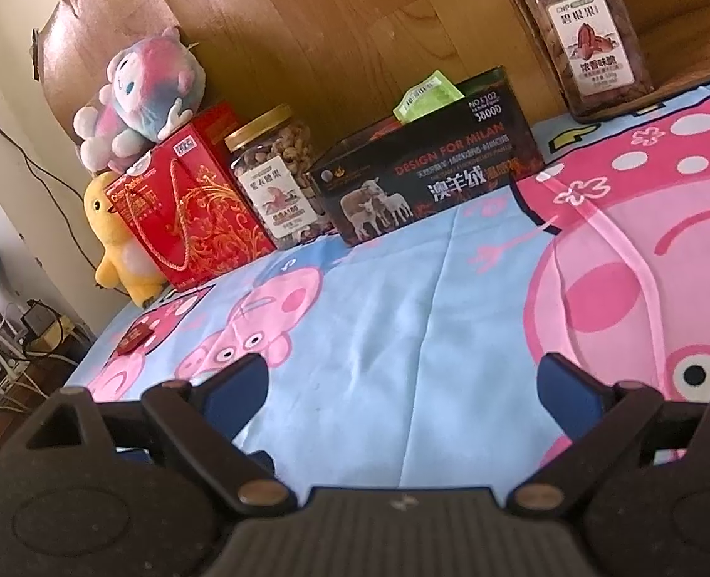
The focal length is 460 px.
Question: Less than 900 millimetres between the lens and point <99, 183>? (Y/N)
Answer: Y

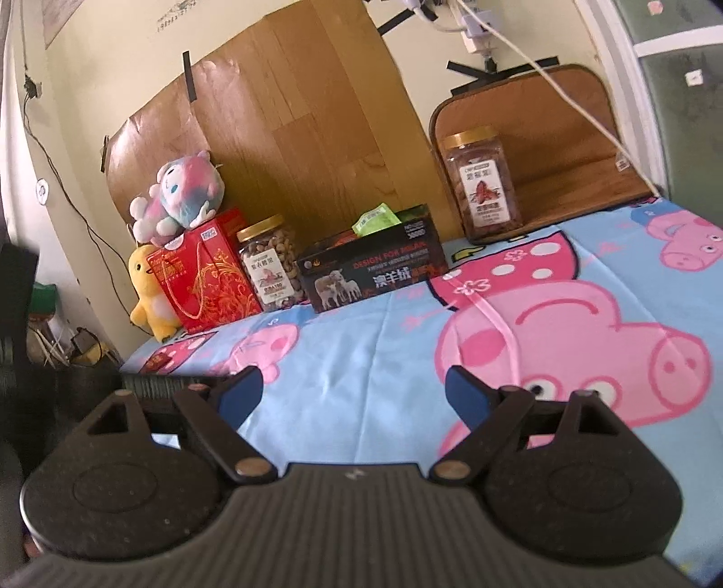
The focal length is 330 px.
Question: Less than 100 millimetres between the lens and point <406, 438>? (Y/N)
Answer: N

